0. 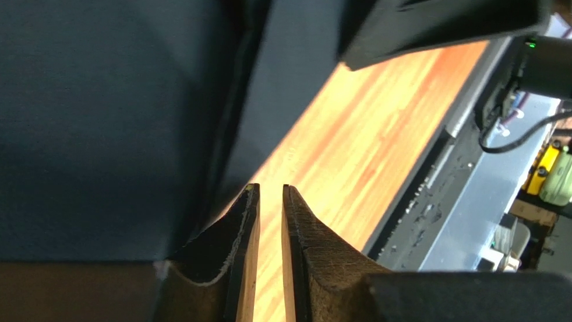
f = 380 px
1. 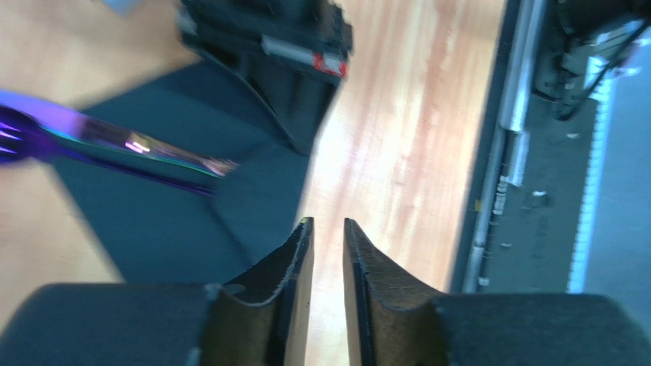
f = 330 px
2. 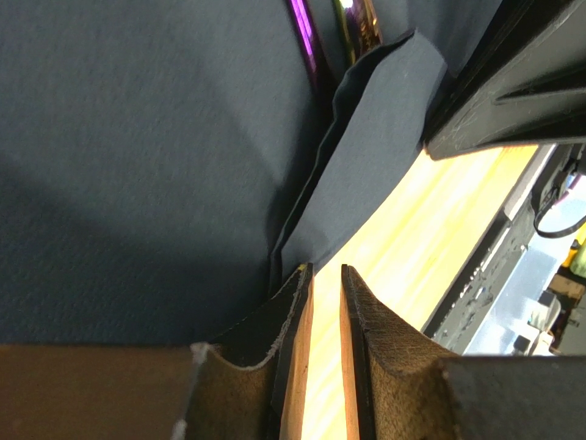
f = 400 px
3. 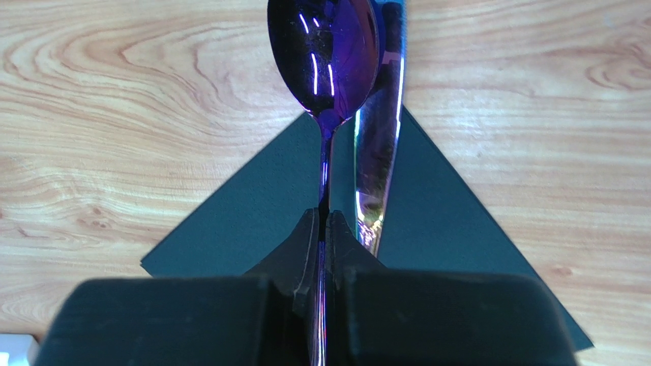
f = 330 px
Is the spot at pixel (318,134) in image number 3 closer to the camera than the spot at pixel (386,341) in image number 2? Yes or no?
No.

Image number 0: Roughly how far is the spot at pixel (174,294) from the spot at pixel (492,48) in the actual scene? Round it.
42 cm.

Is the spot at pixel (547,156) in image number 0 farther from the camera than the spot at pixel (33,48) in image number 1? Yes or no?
Yes.

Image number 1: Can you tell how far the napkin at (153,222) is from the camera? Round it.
24 cm.

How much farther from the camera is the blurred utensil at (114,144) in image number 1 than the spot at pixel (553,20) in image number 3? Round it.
11 cm.

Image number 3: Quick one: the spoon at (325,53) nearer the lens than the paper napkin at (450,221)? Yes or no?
Yes.

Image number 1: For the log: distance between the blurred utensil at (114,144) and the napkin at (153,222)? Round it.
6 cm.

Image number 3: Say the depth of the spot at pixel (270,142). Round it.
17 cm.

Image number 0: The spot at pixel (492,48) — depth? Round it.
37 cm.

